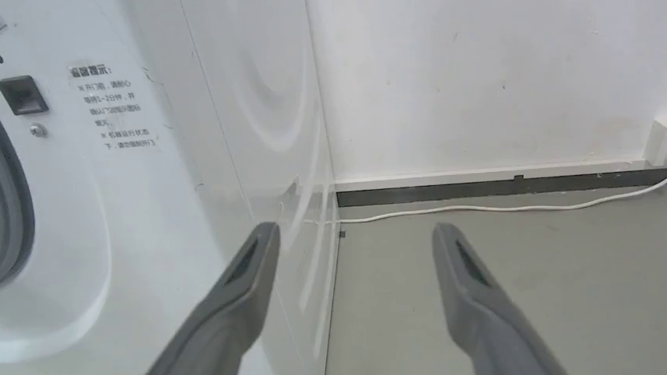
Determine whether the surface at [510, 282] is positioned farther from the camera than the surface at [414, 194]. No.
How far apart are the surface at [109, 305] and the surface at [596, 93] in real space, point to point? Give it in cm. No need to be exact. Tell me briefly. The Euclidean distance from the surface at [109, 305] to the surface at [596, 93] measures 82 centimeters.
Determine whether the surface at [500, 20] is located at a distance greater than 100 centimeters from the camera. No.
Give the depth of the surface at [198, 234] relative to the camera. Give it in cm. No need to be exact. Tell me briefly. From the viewpoint of this photo, the surface at [198, 234] is 25 centimeters away.
